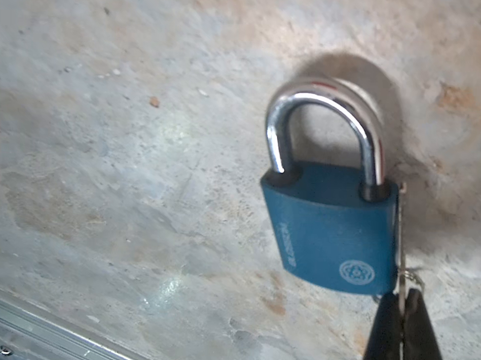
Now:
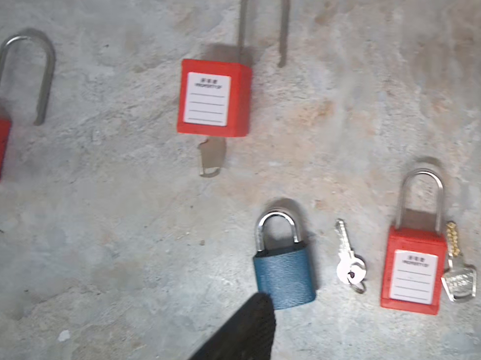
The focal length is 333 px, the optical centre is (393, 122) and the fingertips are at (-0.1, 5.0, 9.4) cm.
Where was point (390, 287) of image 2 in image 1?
out of view
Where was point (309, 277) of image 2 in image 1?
[386, 258]
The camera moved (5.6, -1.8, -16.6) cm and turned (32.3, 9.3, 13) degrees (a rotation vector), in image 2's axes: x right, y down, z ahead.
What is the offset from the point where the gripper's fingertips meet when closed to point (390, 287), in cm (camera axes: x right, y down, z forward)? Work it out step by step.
Same point in image 1: out of view, so can't triangulate
Depth by eye ≈ 21.6 cm
Right of the camera ≈ -0.1 cm
Down from the camera ≈ 10.0 cm
Offset = (right, down, depth) - fingertips = (-0.1, 10.0, 21.6) - (-0.1, 5.0, 9.4) = (0.0, 5.0, 12.2) cm
Between the fingers? no
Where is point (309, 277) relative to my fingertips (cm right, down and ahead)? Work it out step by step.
Same point in image 1: (386, 258)
Lens distortion: small
Without the rotation = (386, 258) rotated by (-32.3, -9.3, -13) degrees = (390, 596)
Parallax in y = 596 - 277 = 319 px
Pixels from centre = 596 - 122 = 474 px
Depth = (focal length × move down - pixels from centre × move ahead) / parallax = (333 × (-1.8) - 474 × (-16.6)) / 319 = (-599.4 - (-7868.4)) / 319 = 7269 / 319 = 22.8 cm
Right of the camera ≈ -5.7 cm
Down from the camera ≈ 9.9 cm
Offset = (right, down, depth) - fingertips = (-5.7, 9.9, 22.8) - (-0.1, 5.0, 9.4) = (-5.6, 4.9, 13.4) cm
Between the fingers? no
